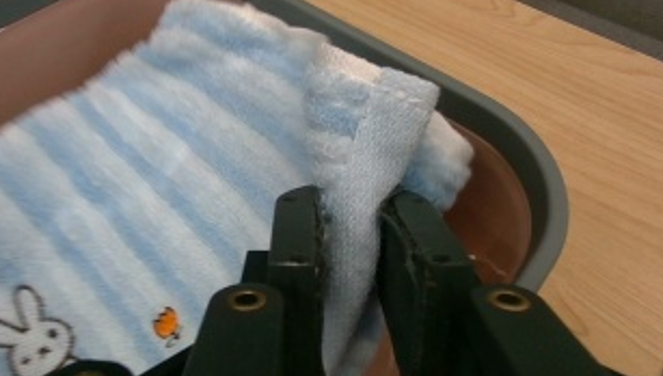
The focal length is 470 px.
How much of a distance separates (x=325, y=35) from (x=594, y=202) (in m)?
0.155

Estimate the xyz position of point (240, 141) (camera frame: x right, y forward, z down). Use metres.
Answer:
(-0.031, 0.156, -0.016)

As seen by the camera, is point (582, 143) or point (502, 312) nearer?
point (502, 312)

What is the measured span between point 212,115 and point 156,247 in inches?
1.96

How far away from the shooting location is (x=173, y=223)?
0.481ft

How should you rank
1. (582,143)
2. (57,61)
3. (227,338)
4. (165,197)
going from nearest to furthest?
1. (227,338)
2. (165,197)
3. (57,61)
4. (582,143)

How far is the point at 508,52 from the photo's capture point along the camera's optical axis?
287mm

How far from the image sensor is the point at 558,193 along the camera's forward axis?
0.383 feet

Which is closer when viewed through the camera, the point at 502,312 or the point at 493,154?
the point at 502,312

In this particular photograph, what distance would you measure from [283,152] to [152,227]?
4.8 cm

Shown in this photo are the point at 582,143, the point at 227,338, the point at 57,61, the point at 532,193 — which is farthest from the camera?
the point at 582,143

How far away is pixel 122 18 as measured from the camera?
0.637 ft

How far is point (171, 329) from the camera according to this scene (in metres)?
0.124

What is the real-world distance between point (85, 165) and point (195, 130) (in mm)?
40

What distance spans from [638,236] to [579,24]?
1.255 m

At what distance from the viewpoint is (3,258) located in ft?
0.446

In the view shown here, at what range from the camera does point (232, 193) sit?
148mm

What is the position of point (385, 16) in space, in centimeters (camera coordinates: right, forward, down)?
(3.4, 30.4, -11.0)

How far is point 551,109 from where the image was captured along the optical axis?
261mm

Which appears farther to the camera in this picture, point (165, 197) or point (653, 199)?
point (653, 199)

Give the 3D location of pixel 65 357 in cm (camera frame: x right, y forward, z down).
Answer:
(-7.3, 12.4, 4.7)

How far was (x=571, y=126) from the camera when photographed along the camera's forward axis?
0.254m

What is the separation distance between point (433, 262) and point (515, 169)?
6.6 cm
